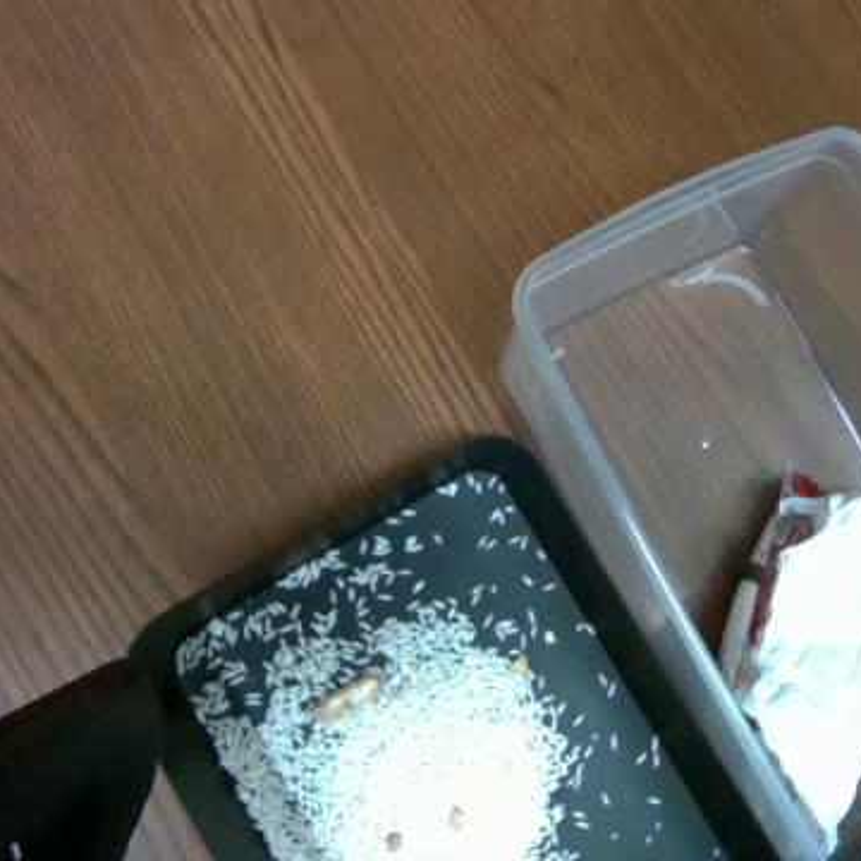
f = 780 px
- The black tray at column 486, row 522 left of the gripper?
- Yep.
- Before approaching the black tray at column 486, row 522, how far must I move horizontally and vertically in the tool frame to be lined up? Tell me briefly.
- It's 2.4 centimetres to the left and 12.6 centimetres down.
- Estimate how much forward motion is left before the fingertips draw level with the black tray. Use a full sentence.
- The along-axis distance from the fingertips to the black tray works out to 23.8 centimetres.
